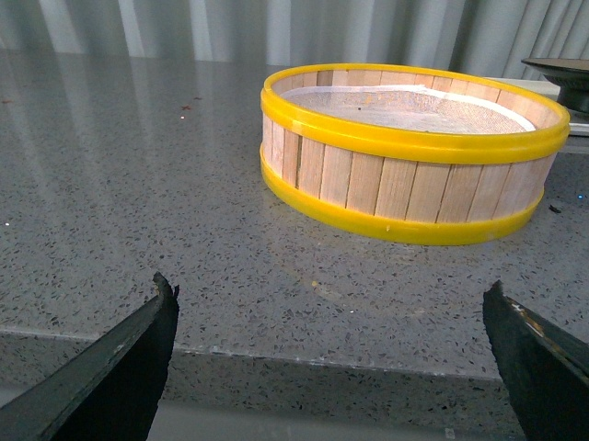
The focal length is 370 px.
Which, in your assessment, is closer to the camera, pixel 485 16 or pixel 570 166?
pixel 570 166

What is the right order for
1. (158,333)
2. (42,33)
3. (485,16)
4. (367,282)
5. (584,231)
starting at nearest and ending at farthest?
(158,333) < (367,282) < (584,231) < (485,16) < (42,33)

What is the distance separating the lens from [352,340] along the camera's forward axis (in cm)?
15.6

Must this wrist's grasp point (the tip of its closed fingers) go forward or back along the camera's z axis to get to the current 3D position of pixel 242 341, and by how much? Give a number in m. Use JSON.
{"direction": "forward", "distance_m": 0.052}

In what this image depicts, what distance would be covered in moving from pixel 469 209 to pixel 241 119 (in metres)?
0.287

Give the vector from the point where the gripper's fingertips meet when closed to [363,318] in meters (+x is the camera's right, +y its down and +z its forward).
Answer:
(0.023, 0.021, 0.065)

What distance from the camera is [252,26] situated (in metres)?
0.718

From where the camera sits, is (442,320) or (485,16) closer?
(442,320)

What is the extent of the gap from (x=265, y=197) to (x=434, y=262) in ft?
0.397

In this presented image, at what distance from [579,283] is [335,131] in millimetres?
154

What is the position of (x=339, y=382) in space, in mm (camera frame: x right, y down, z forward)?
(19, 65, 151)

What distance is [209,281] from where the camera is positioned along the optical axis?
184 millimetres

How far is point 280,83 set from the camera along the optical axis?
0.986ft

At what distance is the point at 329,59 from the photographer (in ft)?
2.413

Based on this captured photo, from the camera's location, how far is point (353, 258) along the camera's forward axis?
0.672 ft

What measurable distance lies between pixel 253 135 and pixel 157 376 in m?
0.315

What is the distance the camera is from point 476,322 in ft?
0.548

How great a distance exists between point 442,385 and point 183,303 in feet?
0.384

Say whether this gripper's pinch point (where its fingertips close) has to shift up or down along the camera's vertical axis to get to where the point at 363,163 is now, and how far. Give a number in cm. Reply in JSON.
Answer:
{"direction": "up", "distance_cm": 5.5}

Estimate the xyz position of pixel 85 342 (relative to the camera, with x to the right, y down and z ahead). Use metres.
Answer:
(-0.088, 0.049, 0.153)

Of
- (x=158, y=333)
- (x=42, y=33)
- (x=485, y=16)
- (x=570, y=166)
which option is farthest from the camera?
(x=42, y=33)

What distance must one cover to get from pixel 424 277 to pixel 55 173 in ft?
0.915

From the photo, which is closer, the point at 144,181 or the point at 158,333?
the point at 158,333

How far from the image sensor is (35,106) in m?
0.435

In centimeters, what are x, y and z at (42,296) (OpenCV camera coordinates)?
(-11.9, 3.3, 17.2)

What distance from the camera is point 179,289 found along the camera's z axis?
0.178 m

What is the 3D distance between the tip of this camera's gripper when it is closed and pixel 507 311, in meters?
0.045
